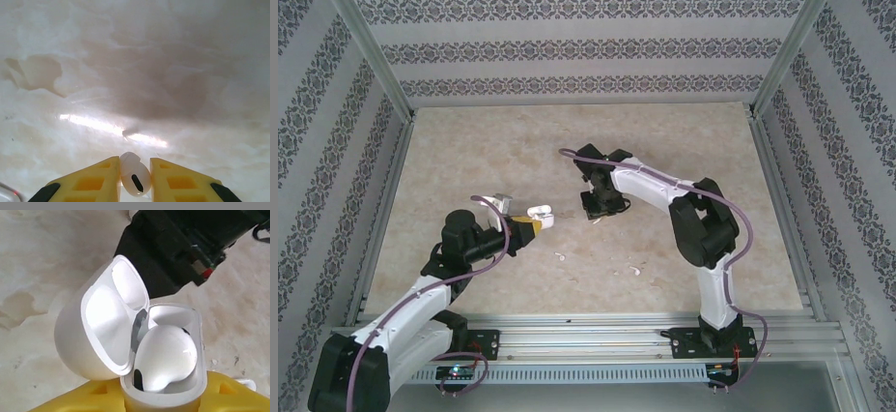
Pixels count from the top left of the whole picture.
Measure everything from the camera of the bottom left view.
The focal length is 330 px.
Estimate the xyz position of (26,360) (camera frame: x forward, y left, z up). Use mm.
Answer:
(251, 79, -36)

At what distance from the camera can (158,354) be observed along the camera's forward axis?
81 mm

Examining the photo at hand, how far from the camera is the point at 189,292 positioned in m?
0.405

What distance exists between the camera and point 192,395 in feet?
0.249

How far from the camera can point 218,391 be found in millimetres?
81

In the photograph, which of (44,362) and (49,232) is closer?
(44,362)

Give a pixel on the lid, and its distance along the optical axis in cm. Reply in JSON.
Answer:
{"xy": [102, 325], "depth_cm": 8.4}

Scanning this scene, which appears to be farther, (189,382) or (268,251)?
(268,251)

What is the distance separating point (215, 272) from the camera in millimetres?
464

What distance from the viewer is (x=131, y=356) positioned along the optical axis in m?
0.086

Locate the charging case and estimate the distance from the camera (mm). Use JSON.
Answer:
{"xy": [162, 400], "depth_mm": 75}

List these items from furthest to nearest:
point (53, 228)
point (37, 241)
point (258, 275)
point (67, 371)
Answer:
point (258, 275) > point (53, 228) > point (37, 241) > point (67, 371)

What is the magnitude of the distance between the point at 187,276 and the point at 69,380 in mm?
120

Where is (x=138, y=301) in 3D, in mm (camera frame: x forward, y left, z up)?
(109, -1, 3)

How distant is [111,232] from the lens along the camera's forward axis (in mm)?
384

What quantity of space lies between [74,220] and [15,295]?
0.126m

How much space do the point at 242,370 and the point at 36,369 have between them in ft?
0.772

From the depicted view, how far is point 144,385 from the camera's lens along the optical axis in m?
0.080

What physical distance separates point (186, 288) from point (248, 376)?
0.416 ft
